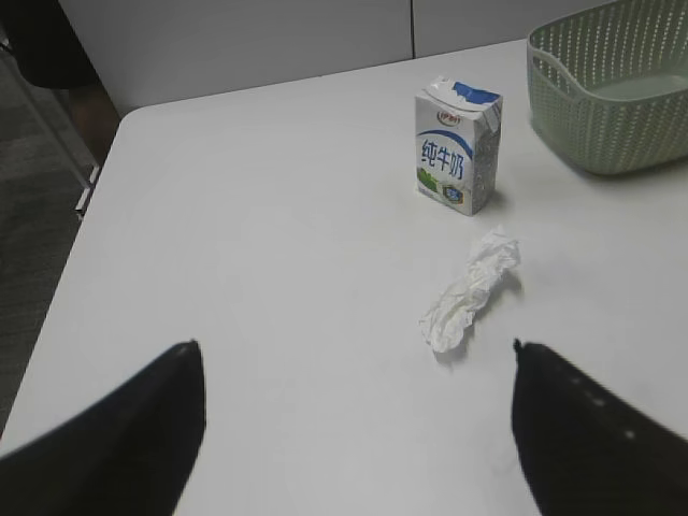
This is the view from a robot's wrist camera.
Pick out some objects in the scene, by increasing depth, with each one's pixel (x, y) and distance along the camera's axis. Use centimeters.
1. crumpled white tissue: [443, 327]; 38.3 cm
2. milk carton: [458, 125]; 41.3 cm
3. green plastic basket: [608, 83]; 57.4 cm

